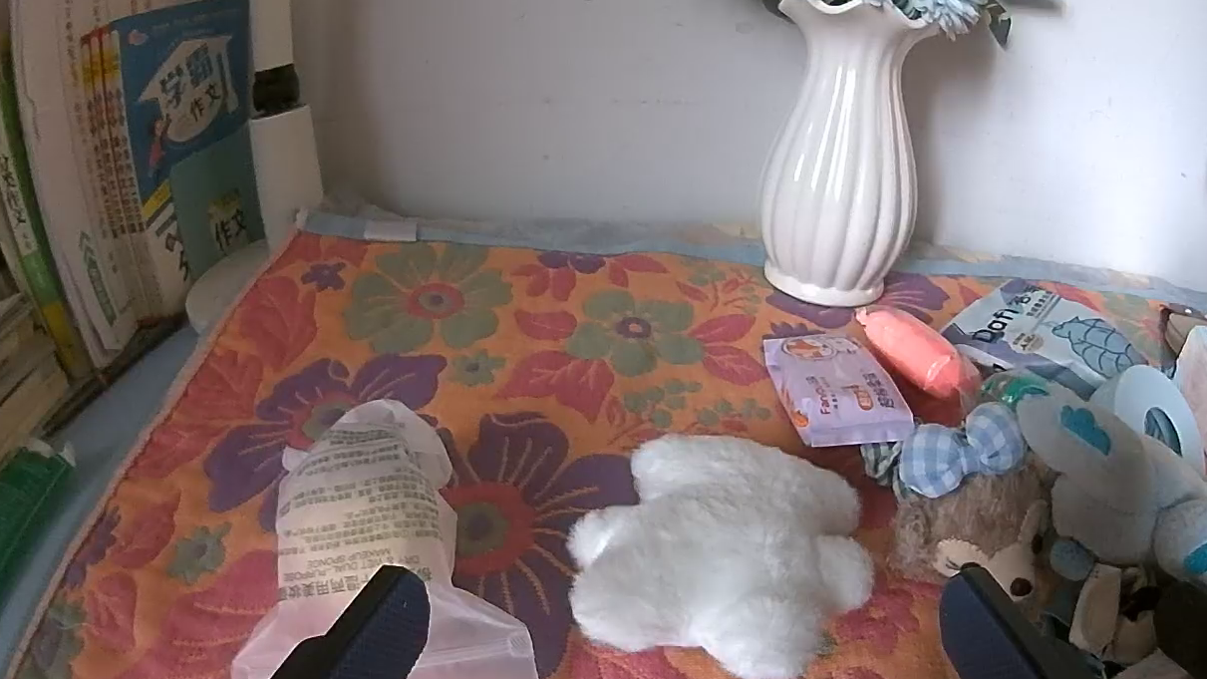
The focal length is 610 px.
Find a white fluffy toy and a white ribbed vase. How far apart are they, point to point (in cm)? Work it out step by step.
White fluffy toy: pixel (734, 558), depth: about 14.3 cm
White ribbed vase: pixel (838, 189), depth: about 29.1 cm
Offset across the image: about 15.9 cm
Depth offset = 29.1 - 14.3 = 14.8 cm
Distance = sqrt(offset across the image^2 + depth offset^2) = sqrt(15.9^2 + 14.8^2) = 21.7 cm
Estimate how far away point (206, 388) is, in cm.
22.9
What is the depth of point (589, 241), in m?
0.38
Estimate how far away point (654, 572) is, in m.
0.14
